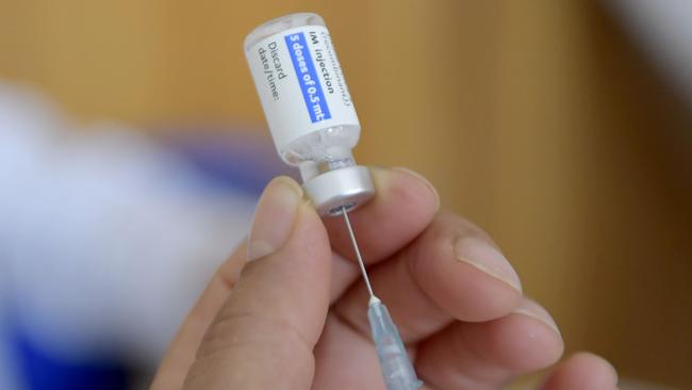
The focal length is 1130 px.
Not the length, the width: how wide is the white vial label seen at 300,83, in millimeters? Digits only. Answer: 17
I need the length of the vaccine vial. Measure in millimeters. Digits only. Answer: 39
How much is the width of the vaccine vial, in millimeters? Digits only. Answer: 16
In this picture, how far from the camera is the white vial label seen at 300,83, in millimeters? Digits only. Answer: 217
